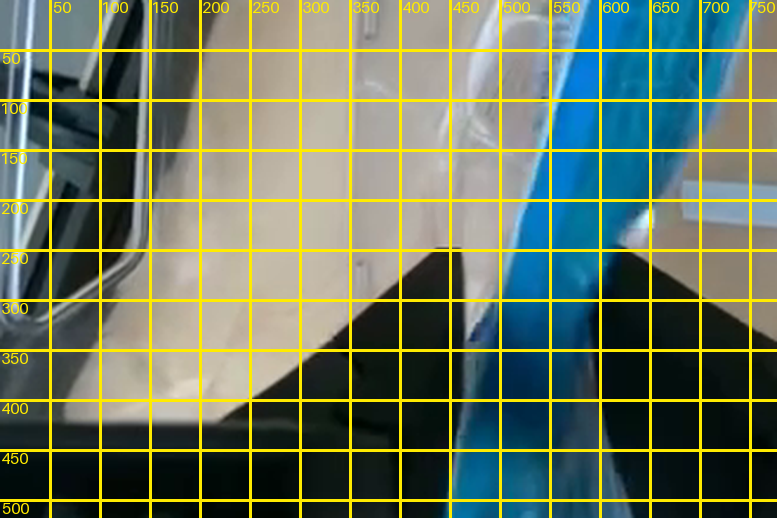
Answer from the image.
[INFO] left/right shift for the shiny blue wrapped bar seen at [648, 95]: Right by 14 millimetres.
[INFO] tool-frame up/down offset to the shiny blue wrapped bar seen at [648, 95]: Up by 29 millimetres.
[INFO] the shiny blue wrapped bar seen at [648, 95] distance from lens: 98 millimetres.
